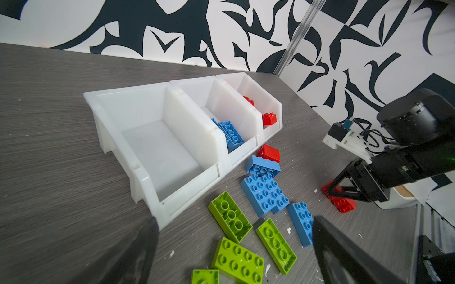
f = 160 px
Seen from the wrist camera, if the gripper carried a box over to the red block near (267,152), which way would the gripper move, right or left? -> Right.
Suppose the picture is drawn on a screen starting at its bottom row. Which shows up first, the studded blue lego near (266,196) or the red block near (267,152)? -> The studded blue lego.
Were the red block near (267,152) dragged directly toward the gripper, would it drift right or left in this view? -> Left.
